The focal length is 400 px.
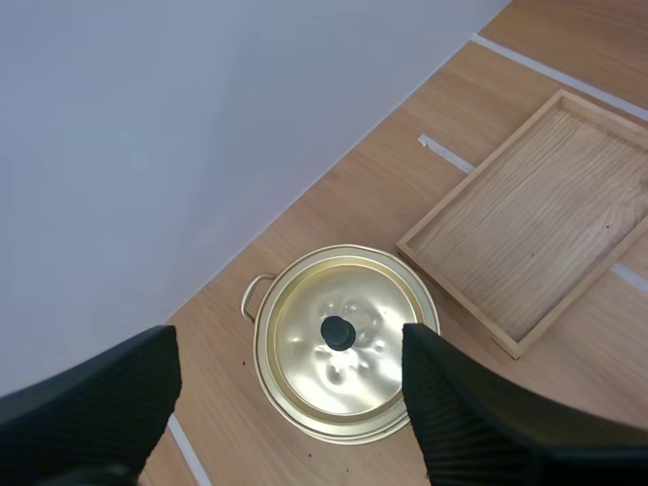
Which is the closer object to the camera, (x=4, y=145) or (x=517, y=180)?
(x=4, y=145)

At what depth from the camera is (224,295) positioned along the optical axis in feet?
1.609

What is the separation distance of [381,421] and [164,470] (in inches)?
10.49

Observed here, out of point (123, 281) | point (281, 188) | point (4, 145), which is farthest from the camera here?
point (281, 188)

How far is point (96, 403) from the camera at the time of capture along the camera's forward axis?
76mm

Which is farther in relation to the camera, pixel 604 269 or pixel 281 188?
pixel 281 188

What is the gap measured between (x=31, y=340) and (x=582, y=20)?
72.8 centimetres

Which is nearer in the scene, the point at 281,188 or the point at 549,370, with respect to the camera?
the point at 549,370

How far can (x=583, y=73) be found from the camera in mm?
468

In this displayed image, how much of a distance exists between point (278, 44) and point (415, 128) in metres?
0.222

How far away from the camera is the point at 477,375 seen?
0.257 feet

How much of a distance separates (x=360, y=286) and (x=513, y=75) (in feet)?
1.142

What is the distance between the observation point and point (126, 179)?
13.30 inches

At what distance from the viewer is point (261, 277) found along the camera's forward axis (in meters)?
0.386

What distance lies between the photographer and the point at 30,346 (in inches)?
15.18

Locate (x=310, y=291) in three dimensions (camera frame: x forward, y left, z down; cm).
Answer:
(37.9, 1.8, 5.1)

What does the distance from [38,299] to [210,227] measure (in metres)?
0.172

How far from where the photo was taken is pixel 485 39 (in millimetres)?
531

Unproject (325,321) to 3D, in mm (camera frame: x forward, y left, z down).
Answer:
(333, 3, 71)

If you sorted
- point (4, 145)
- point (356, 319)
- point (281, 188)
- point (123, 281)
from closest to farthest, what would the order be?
point (4, 145) < point (356, 319) < point (123, 281) < point (281, 188)

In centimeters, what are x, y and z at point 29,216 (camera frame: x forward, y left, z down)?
(30.3, 23.1, -1.6)

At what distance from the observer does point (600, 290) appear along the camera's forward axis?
372mm

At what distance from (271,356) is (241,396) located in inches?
4.02
